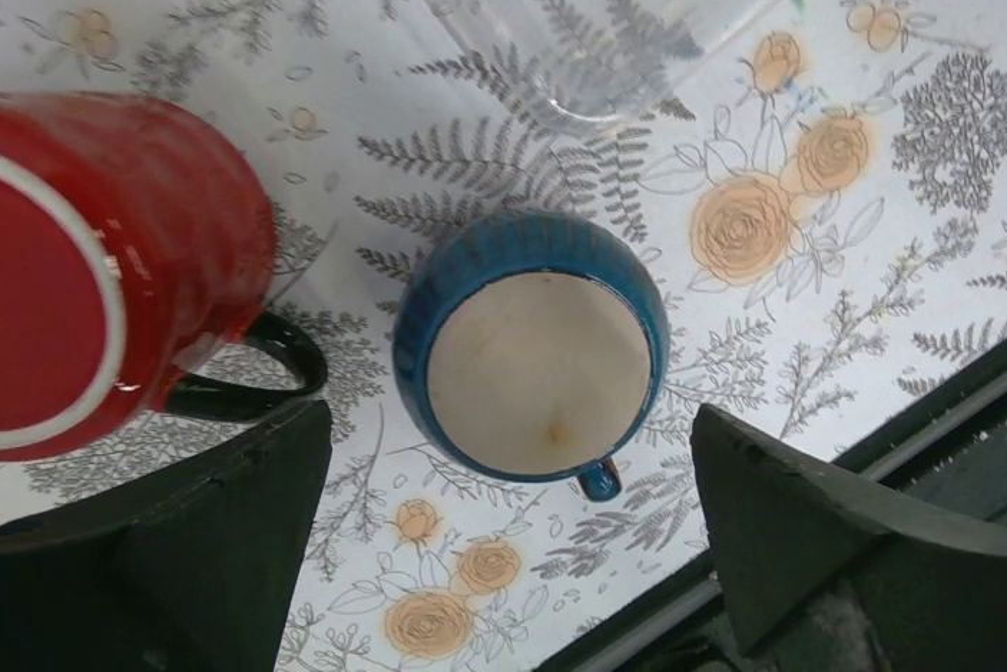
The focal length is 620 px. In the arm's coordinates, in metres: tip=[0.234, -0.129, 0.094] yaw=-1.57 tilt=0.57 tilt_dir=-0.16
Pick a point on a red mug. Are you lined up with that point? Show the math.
Red mug: at (50, 258)
Where the gripper would land: (499, 377)
Gap right in the image ≈ -0.095 m
Gap up in the image ≈ 0.039 m
Image right, in the arm's axes = (cos(yaw), sin(yaw)) = (cos(-1.57), sin(-1.57)) = (0.001, -1.000)
Image up, in the arm's axes = (-sin(yaw), cos(yaw)) = (1.000, 0.001)
Move = gap right × image right + gap up × image up = -0.095 × (0.001, -1.000) + 0.039 × (1.000, 0.001) = (0.039, 0.095) m
Target = tip + move = (0.234, -0.129) + (0.039, 0.095) = (0.273, -0.034) m
Distance to move = √(0.039² + 0.095²) = 0.103 m
Lined up (within 0.02 m)? 0.103 ≥ 0.02, so no
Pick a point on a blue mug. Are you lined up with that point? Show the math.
Blue mug: at (537, 363)
Where the gripper would land: (499, 377)
Gap right in the image ≈ 0.011 m
Gap up in the image ≈ 0.004 m
Image right, in the arm's axes = (cos(yaw), sin(yaw)) = (cos(-1.57), sin(-1.57)) = (0.001, -1.000)
Image up, in the arm's axes = (-sin(yaw), cos(yaw)) = (1.000, 0.001)
Move = gap right × image right + gap up × image up = 0.011 × (0.001, -1.000) + 0.004 × (1.000, 0.001) = (0.004, -0.011) m
Target = tip + move = (0.234, -0.129) + (0.004, -0.011) = (0.238, -0.140) m
Distance to move = √(0.004² + (-0.011)²) = 0.012 m
Lined up (within 0.02 m)? 0.012 < 0.02, so yes
